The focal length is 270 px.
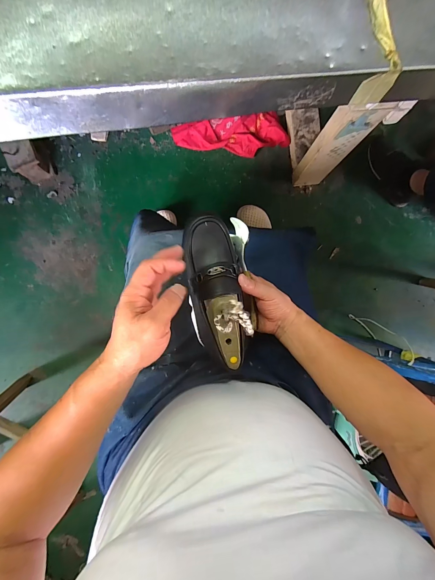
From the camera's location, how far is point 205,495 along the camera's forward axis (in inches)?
9.14

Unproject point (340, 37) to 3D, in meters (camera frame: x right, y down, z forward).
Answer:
(0.146, -0.300, 0.322)

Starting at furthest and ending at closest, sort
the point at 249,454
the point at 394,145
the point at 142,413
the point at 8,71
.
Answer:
1. the point at 394,145
2. the point at 142,413
3. the point at 8,71
4. the point at 249,454

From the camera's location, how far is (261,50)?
0.323m

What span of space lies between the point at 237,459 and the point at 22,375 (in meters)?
1.044

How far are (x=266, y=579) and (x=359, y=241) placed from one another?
1.058m

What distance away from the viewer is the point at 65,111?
1.069 feet

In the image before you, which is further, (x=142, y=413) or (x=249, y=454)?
(x=142, y=413)

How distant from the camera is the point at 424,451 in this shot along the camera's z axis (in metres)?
0.289

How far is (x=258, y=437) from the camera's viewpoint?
285mm

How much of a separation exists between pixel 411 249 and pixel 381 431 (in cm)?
94.5

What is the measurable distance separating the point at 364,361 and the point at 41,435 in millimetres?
390

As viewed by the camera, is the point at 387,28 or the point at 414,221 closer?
the point at 387,28

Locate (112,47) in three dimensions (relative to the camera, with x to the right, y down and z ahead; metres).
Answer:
(-0.124, -0.286, 0.319)

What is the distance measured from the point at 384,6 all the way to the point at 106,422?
590 millimetres

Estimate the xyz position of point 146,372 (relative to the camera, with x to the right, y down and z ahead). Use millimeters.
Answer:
(-114, 132, 433)

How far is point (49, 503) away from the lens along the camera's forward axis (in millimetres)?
282

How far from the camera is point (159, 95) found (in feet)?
1.061

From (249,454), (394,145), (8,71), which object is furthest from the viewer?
(394,145)

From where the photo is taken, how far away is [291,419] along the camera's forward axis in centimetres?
32.3

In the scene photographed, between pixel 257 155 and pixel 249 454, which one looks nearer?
pixel 249 454

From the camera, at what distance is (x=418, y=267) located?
1.041 meters

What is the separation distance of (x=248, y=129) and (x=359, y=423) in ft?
3.249
